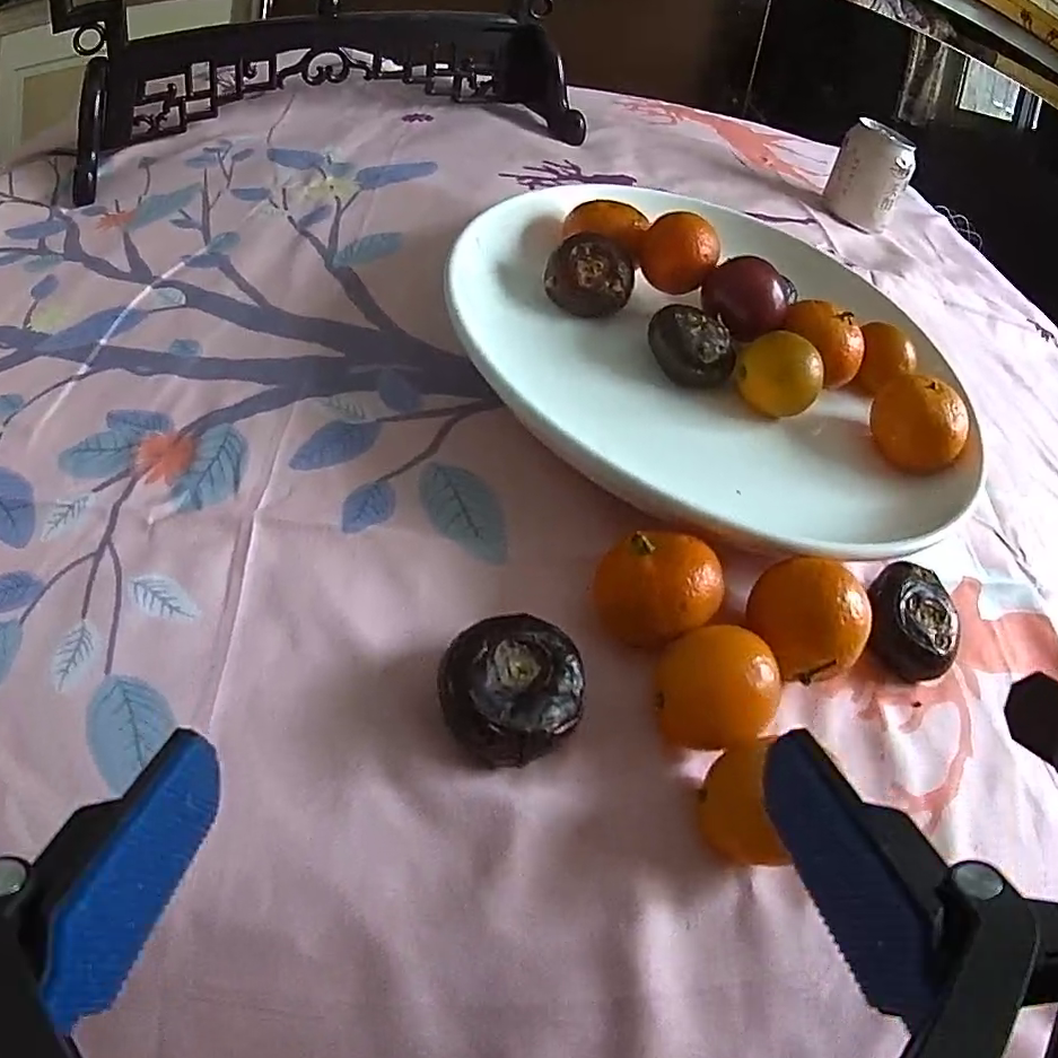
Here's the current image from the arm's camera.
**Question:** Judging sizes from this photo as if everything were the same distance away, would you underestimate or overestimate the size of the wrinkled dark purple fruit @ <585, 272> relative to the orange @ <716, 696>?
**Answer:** underestimate

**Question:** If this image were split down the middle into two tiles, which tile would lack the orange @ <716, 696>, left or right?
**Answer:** left

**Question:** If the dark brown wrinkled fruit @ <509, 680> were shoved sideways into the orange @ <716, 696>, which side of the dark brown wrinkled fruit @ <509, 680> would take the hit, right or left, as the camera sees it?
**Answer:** right

